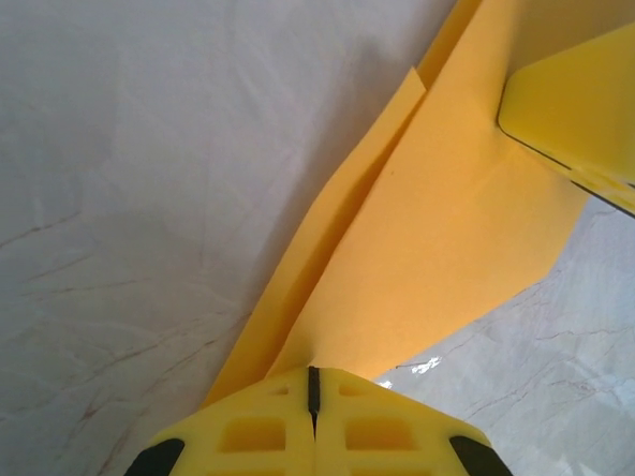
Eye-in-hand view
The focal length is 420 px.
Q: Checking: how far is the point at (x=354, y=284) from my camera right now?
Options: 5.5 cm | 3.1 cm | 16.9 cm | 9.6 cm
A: 9.6 cm
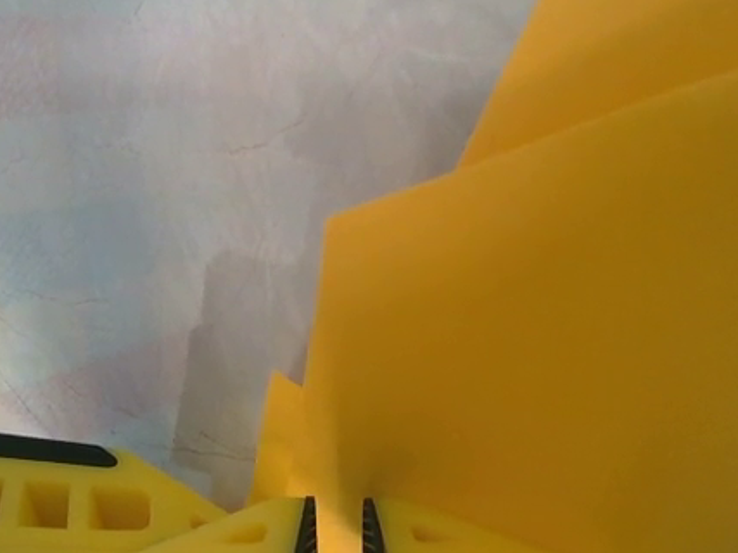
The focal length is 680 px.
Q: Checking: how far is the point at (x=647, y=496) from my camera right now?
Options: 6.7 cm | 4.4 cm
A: 6.7 cm
